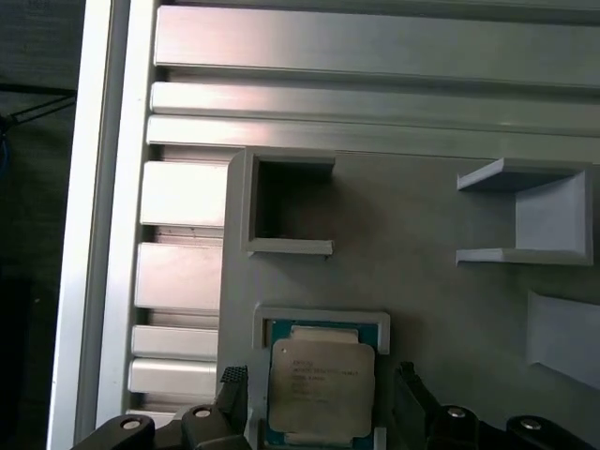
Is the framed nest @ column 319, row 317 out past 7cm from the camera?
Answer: yes
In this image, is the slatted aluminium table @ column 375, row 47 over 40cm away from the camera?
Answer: no
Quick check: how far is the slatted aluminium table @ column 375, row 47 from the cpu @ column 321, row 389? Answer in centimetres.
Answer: I'd say 16.2cm.
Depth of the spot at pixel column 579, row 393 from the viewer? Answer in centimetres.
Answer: Estimated at 16.7cm.
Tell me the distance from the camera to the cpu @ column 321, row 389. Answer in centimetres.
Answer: The depth is 15.3cm.
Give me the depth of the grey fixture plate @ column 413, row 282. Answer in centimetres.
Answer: About 17.0cm from the camera.
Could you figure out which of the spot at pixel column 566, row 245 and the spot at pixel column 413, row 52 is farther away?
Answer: The spot at pixel column 413, row 52 is the more distant one.
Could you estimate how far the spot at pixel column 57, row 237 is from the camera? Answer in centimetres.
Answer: Roughly 104.2cm from the viewpoint.
